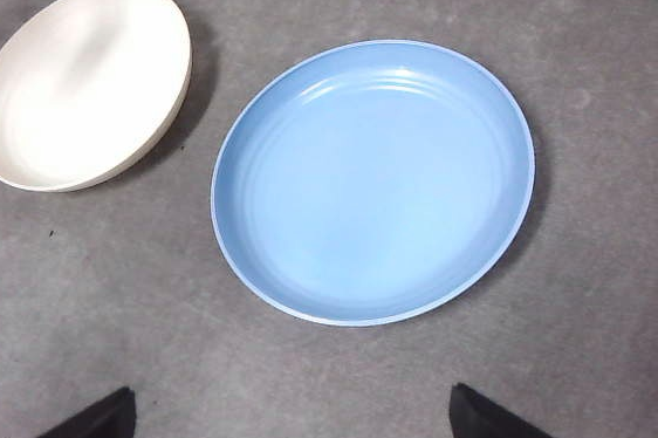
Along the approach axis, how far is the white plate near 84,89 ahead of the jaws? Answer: Approx. 37.1cm.
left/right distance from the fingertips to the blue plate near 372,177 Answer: 5.3cm right.
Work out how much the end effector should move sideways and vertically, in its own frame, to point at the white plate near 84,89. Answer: 17.6cm left, 5.7cm up.
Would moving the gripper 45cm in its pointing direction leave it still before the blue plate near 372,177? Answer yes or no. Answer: No.
